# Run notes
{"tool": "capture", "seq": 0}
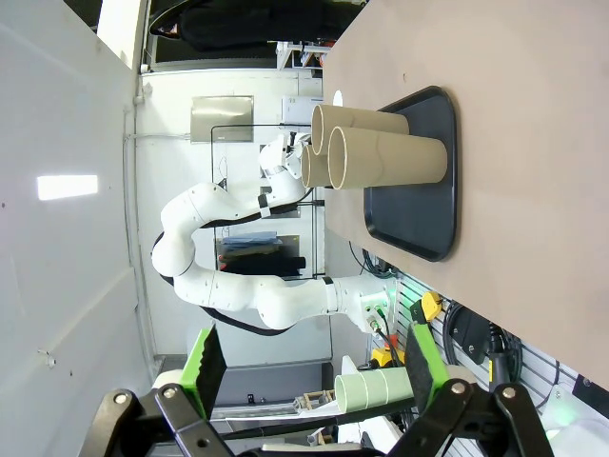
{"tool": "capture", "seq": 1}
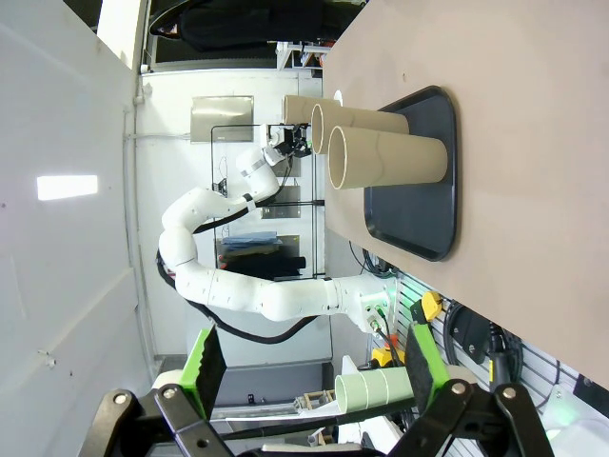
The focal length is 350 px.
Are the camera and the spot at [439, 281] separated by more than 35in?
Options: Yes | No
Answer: No
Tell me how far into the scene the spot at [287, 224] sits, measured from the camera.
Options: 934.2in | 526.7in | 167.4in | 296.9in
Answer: 167.4in
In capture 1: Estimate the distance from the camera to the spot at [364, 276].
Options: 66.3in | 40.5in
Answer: 40.5in
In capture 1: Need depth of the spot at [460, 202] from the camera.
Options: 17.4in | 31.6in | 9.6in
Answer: 17.4in
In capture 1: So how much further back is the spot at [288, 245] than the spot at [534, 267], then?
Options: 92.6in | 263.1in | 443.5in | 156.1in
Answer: 156.1in
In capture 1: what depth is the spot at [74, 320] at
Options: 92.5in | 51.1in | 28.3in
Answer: 92.5in
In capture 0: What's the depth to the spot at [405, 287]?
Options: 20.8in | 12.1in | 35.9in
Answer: 35.9in
